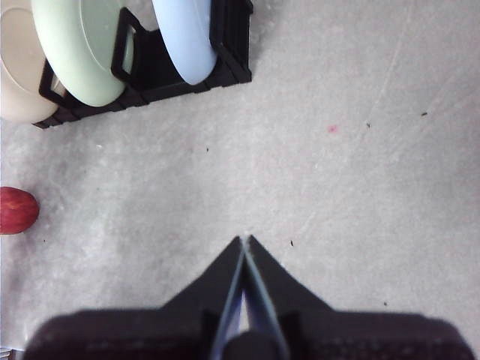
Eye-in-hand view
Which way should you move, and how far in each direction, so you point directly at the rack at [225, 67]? 2.4cm left; 4.9cm up
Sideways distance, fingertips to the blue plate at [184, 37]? 5.9cm left
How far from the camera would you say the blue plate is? 32.8cm
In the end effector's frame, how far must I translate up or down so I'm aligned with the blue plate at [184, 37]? 8.1cm up
